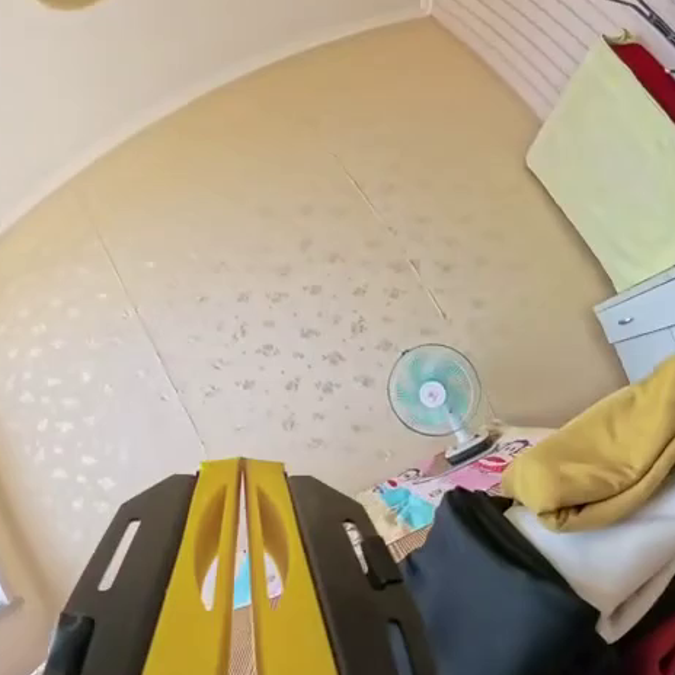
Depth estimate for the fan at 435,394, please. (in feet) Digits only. 5.2
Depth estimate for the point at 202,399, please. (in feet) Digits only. 6.1
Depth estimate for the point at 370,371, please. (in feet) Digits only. 6.2
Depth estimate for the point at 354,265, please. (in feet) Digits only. 6.5
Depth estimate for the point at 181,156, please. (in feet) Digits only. 7.0
